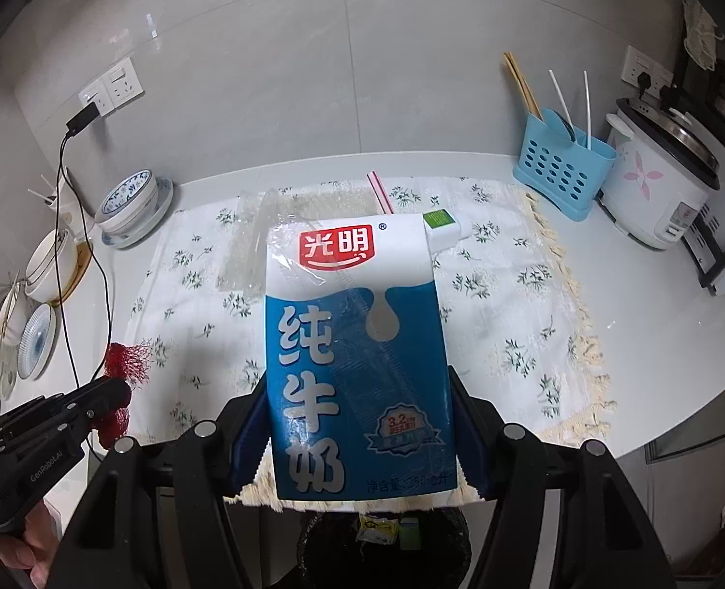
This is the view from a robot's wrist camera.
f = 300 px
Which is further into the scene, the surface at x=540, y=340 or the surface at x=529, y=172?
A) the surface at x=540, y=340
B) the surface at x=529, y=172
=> B) the surface at x=529, y=172
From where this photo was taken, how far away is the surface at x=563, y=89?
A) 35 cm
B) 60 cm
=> A) 35 cm
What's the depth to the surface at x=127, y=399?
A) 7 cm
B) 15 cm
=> B) 15 cm
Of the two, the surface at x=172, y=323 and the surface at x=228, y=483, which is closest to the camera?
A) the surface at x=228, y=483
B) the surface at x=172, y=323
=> A) the surface at x=228, y=483
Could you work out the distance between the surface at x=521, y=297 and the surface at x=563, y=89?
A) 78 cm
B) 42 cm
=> B) 42 cm
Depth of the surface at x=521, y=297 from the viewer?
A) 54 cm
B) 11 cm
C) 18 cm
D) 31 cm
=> D) 31 cm
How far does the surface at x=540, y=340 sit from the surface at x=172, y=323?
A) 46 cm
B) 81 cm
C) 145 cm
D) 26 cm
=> A) 46 cm
